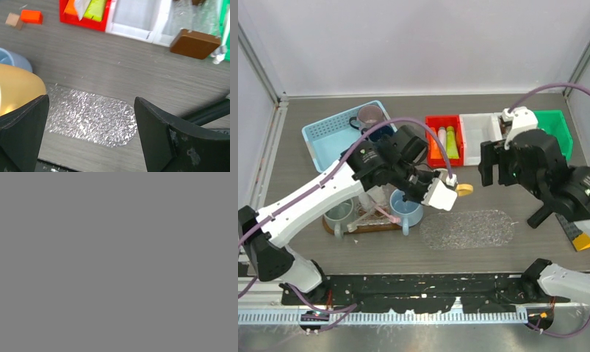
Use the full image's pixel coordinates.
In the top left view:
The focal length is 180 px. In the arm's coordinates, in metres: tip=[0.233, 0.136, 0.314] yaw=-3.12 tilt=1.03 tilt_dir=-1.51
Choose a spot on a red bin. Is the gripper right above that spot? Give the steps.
Red bin: pixel (64, 6)
Going straight down, the gripper lands at: (98, 103)
Error right in the picture ≈ -0.083 m
Error up in the picture ≈ 0.233 m
Picture right, in the arm's axes = (cos(yaw), sin(yaw)) = (cos(-3.12), sin(-3.12)) = (-1.000, -0.022)
Picture up, in the arm's axes = (-sin(yaw), cos(yaw)) = (0.022, -1.000)
Move = error right × picture right + error up × picture up = -0.083 × (-1.000, -0.022) + 0.233 × (0.022, -1.000) = (0.088, -0.231) m
Goal = tip + move = (0.233, 0.136) + (0.088, -0.231) = (0.321, -0.095) m
Distance to move = √(0.088² + (-0.231)²) = 0.247 m
Lined up (within 0.02 m)? 0.247 ≥ 0.02, so no
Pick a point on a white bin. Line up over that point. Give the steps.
White bin: pixel (135, 10)
Going straight down, the gripper lands at: (98, 103)
Error right in the picture ≈ 0.100 m
Error up in the picture ≈ 0.251 m
Picture right, in the arm's axes = (cos(yaw), sin(yaw)) = (cos(-3.12), sin(-3.12)) = (-1.000, -0.022)
Picture up, in the arm's axes = (-sin(yaw), cos(yaw)) = (0.022, -1.000)
Move = error right × picture right + error up × picture up = 0.100 × (-1.000, -0.022) + 0.251 × (0.022, -1.000) = (-0.094, -0.253) m
Goal = tip + move = (0.233, 0.136) + (-0.094, -0.253) = (0.139, -0.117) m
Distance to move = √((-0.094)² + (-0.253)²) = 0.270 m
Already lined up (within 0.02 m)? 0.270 ≥ 0.02, so no
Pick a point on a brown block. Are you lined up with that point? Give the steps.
Brown block: pixel (194, 42)
Going straight down, the gripper lands at: (98, 103)
Error right in the picture ≈ 0.192 m
Error up in the picture ≈ 0.118 m
Picture right, in the arm's axes = (cos(yaw), sin(yaw)) = (cos(-3.12), sin(-3.12)) = (-1.000, -0.022)
Picture up, in the arm's axes = (-sin(yaw), cos(yaw)) = (0.022, -1.000)
Move = error right × picture right + error up × picture up = 0.192 × (-1.000, -0.022) + 0.118 × (0.022, -1.000) = (-0.189, -0.122) m
Goal = tip + move = (0.233, 0.136) + (-0.189, -0.122) = (0.044, 0.014) m
Distance to move = √((-0.189)² + (-0.122)²) = 0.225 m
Lined up (within 0.02 m)? 0.225 ≥ 0.02, so no
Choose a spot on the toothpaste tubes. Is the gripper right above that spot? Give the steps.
Toothpaste tubes: pixel (92, 0)
Going straight down, the gripper lands at: (98, 103)
Error right in the picture ≈ -0.014 m
Error up in the picture ≈ 0.255 m
Picture right, in the arm's axes = (cos(yaw), sin(yaw)) = (cos(-3.12), sin(-3.12)) = (-1.000, -0.022)
Picture up, in the arm's axes = (-sin(yaw), cos(yaw)) = (0.022, -1.000)
Move = error right × picture right + error up × picture up = -0.014 × (-1.000, -0.022) + 0.255 × (0.022, -1.000) = (0.020, -0.255) m
Goal = tip + move = (0.233, 0.136) + (0.020, -0.255) = (0.253, -0.119) m
Distance to move = √(0.020² + (-0.255)²) = 0.256 m
Lined up (within 0.02 m)? 0.256 ≥ 0.02, so no
